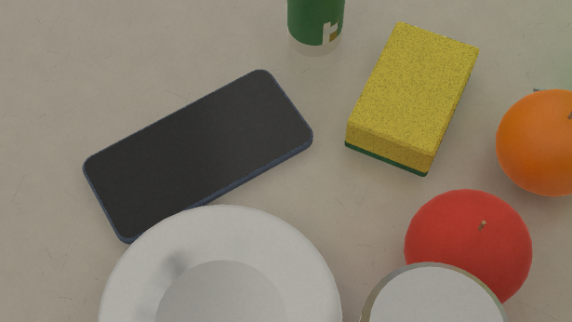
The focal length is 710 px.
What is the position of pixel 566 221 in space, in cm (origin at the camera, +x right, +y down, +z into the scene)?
(19.0, 4.1, 50.0)

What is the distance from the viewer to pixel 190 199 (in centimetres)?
50.1

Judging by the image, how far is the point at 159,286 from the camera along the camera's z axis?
0.47 metres

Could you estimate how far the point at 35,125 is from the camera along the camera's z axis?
1.770ft

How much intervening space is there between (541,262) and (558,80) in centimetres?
14.7

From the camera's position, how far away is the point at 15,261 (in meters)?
0.49

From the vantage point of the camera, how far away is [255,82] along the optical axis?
545 millimetres

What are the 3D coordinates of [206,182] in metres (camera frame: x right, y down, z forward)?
(-0.057, 0.016, 0.506)

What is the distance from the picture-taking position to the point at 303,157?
0.52 m

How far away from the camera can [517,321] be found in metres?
0.47

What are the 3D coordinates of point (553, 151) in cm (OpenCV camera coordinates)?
(16.6, -0.6, 45.7)

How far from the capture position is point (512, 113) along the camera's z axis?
482 millimetres

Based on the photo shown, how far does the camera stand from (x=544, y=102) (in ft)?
1.54
